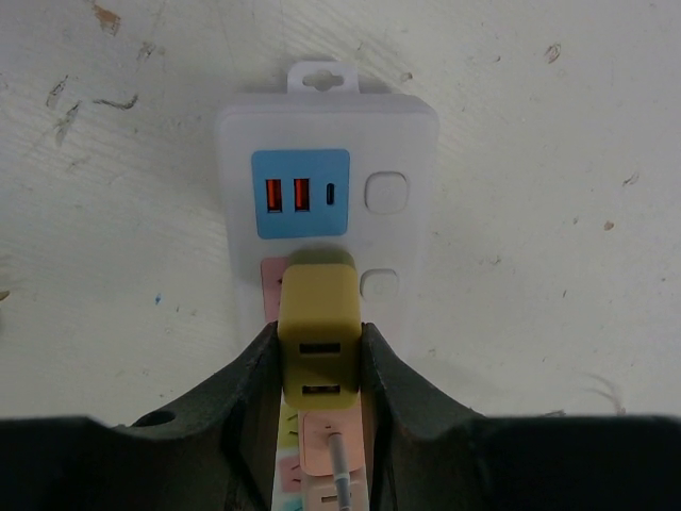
length (the yellow plug at pixel (320, 319)) (millimeters)	56
the yellow plug at pixel (320, 319) distance from lens (millimeters)	129
the yellow plug at pixel (320, 319) width estimate (millimeters)	26
the power strip at pixel (327, 169) depth (from camera) (millimeters)	139
